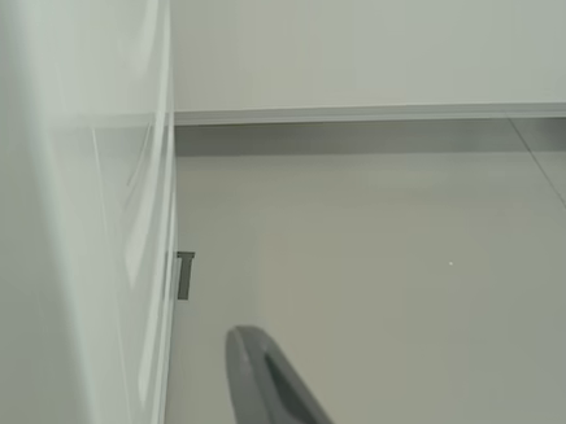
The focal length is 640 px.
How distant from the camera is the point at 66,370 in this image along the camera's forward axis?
0.202 meters

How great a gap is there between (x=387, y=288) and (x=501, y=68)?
0.321 metres

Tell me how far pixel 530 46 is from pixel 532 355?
1.251ft

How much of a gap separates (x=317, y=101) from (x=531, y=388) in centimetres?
40.4

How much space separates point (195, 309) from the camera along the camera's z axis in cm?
67.9

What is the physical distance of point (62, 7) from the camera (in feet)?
0.544

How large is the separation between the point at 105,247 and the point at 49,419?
0.069m

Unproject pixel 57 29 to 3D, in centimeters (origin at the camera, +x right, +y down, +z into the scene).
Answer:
(-5.6, -4.8, 16.0)

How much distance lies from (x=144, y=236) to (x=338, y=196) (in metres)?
0.525

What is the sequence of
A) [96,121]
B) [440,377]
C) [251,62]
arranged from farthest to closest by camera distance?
1. [251,62]
2. [440,377]
3. [96,121]

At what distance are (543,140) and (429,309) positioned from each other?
0.401 meters

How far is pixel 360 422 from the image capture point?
0.587 meters

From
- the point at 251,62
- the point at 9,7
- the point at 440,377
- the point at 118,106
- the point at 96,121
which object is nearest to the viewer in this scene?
the point at 9,7

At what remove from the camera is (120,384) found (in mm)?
276

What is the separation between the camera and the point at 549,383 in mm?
654

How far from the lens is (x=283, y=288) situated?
721mm

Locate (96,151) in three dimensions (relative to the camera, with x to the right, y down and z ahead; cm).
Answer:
(-6.2, -2.2, 21.3)

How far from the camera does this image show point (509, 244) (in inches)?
32.25

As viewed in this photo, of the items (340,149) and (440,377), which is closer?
(440,377)

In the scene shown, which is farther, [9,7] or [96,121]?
[96,121]

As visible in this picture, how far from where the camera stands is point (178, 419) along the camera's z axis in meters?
0.563

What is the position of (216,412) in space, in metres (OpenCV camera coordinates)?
(-0.057, 0.180, 0.573)

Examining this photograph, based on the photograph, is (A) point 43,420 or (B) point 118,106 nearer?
(A) point 43,420
